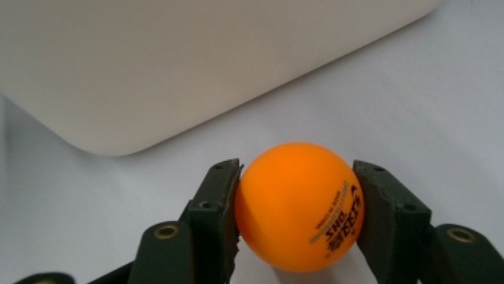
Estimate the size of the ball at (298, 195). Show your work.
Physical size ≈ 3.1 cm
Opposite edges: (298, 142), (298, 271)
Apparent size = 271 − 142 = 129 px
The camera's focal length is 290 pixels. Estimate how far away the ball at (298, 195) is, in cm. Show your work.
Depth = focal length × physical size / apparent size = 290 × 3.1 / 129 = 7.0 cm
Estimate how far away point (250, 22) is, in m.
0.120
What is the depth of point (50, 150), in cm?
16.7
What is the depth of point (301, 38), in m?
0.140
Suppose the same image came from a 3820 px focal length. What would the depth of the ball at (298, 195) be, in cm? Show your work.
Depth = focal length × physical size / apparent size = 3820 × 3.1 / 129 = 91.8 cm
